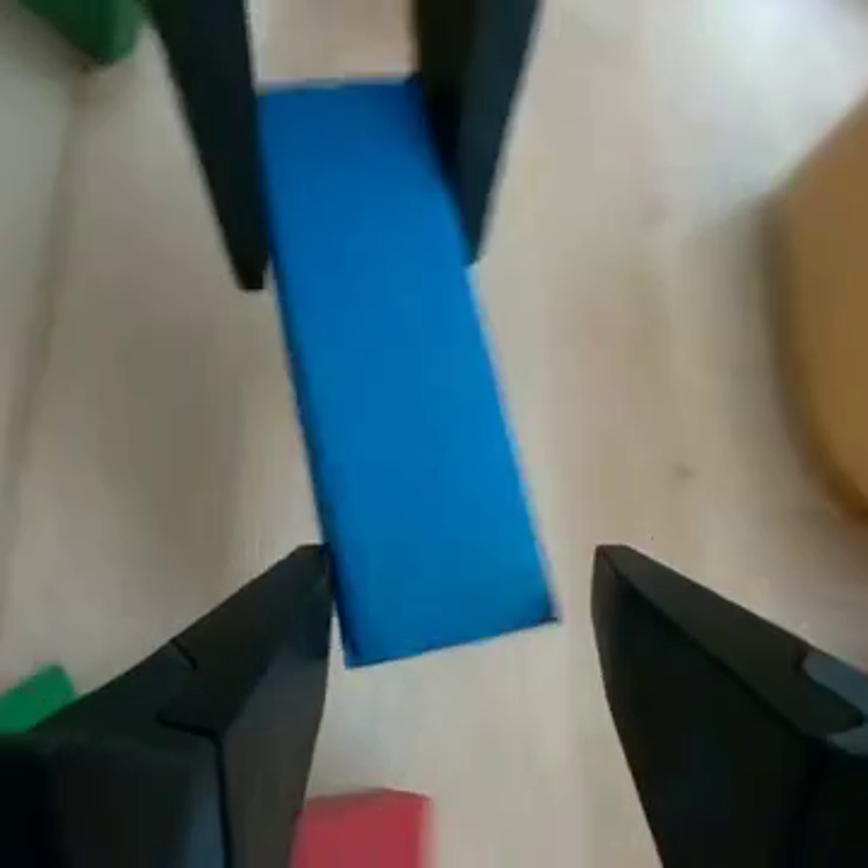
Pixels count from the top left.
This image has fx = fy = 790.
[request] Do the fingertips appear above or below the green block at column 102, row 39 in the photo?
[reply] below
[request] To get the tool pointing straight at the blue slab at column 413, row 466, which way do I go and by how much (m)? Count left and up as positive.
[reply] +0.007, +0.014
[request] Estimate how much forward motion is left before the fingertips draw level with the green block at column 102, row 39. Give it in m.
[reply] 0.135
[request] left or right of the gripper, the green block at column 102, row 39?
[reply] left
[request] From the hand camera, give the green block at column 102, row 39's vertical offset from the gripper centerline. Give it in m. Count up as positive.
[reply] +0.082
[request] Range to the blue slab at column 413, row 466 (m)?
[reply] 0.109
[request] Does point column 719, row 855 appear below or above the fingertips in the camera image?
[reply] below
